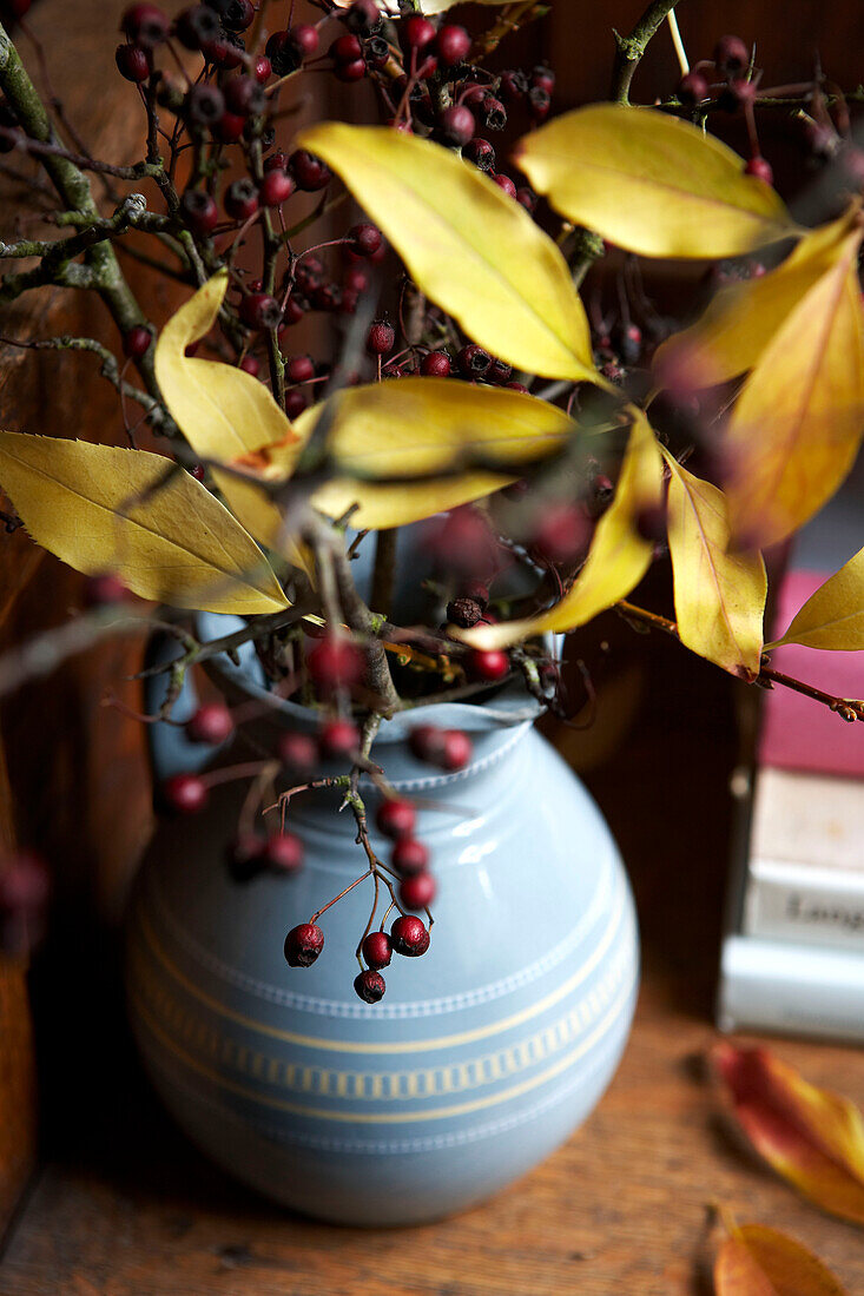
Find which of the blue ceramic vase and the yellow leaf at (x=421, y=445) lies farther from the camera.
the blue ceramic vase
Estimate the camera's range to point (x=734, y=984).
84.1 cm
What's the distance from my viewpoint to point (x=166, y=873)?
68.5 cm
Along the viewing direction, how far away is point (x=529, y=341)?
46.2 cm
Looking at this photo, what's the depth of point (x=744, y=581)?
50.6 cm
